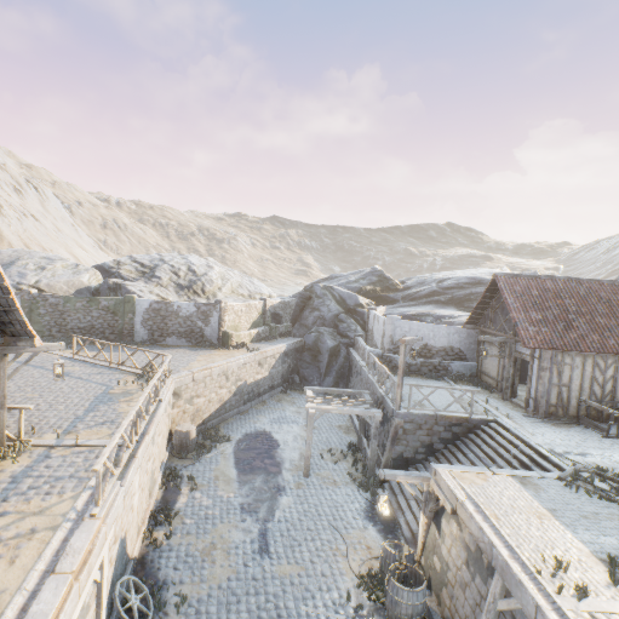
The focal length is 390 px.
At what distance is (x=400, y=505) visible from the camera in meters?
14.9

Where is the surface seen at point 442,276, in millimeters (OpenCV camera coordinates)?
(13576, -3382, 40828)

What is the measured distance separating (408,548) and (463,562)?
2.46 m

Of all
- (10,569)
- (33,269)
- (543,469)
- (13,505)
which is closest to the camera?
(10,569)

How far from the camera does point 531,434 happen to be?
15.0 metres

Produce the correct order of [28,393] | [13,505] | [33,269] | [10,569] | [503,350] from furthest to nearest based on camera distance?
[33,269], [503,350], [28,393], [13,505], [10,569]

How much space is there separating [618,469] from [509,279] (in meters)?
9.09

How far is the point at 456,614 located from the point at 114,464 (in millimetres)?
9072

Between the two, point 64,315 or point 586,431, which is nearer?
point 586,431

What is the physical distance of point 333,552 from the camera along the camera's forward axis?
1241 cm

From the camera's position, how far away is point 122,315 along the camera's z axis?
25025 mm

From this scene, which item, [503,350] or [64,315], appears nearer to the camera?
[503,350]

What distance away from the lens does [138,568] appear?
10.9 m

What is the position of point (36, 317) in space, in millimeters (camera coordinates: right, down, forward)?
(-17611, 560, 23901)

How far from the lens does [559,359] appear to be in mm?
16879

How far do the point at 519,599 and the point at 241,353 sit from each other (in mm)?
19584

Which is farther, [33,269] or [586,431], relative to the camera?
[33,269]

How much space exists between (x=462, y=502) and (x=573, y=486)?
391 centimetres

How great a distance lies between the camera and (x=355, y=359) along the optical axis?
2647 centimetres

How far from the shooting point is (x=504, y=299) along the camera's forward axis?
18.4 metres

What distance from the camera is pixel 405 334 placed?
2346 centimetres

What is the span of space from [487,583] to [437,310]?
25.7 metres

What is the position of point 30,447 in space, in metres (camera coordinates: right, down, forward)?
(-7.68, 3.80, 10.28)
